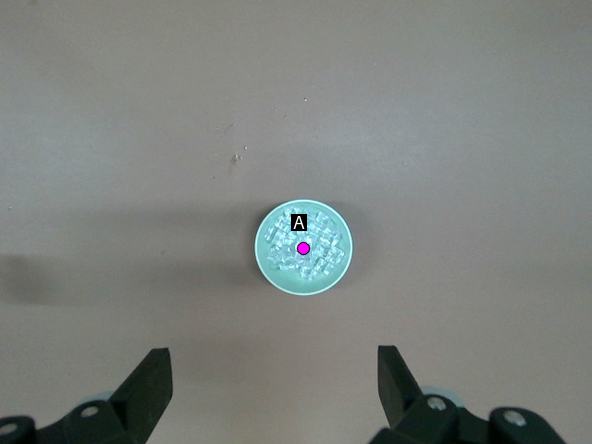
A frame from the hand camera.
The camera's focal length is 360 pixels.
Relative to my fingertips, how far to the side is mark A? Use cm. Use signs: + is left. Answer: -2.2
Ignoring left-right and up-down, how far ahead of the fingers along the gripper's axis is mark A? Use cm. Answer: 35.4
